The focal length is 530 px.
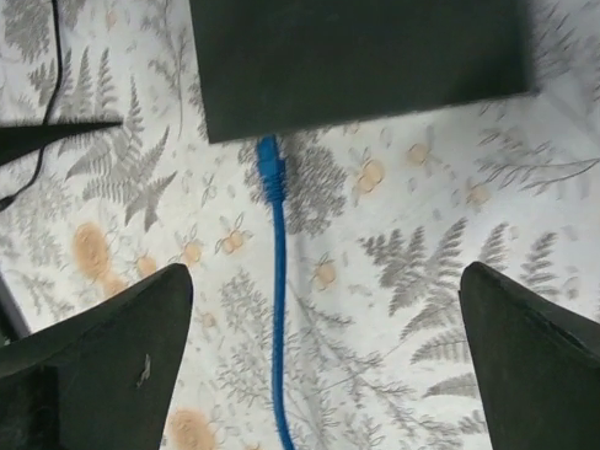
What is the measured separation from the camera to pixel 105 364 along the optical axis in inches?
3.74

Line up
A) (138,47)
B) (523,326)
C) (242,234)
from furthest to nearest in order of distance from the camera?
(138,47), (242,234), (523,326)

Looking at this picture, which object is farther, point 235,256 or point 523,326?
point 235,256

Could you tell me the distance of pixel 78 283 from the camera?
40.1cm

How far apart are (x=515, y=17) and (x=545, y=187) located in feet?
0.231

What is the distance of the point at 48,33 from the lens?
374 millimetres

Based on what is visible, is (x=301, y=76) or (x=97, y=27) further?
(x=97, y=27)

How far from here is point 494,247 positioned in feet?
0.760

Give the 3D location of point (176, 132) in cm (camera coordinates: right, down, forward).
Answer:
(-7.4, -5.6, 32.4)

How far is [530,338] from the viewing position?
0.095 m

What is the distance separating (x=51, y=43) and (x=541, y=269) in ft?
1.142

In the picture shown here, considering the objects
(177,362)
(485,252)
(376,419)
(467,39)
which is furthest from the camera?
(376,419)

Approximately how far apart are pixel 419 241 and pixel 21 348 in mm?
191

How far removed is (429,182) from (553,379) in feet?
0.541

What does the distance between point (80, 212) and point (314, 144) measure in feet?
0.659

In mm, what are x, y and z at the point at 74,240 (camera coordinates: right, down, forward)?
(-163, 11, 395)

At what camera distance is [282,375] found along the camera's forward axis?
0.280 m

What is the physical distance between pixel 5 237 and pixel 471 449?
0.386 m

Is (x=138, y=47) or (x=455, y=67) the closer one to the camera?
(x=455, y=67)

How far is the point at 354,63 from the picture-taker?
227 mm

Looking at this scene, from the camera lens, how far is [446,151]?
236mm

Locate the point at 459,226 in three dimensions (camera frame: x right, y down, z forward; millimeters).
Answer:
(73, 1, 239)

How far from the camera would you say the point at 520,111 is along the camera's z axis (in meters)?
0.216
